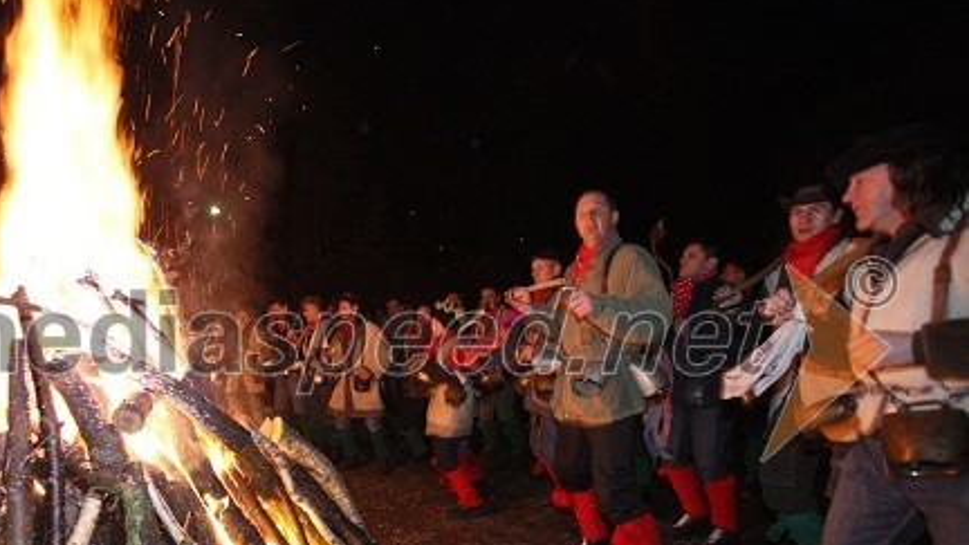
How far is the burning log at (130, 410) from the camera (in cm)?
380.9
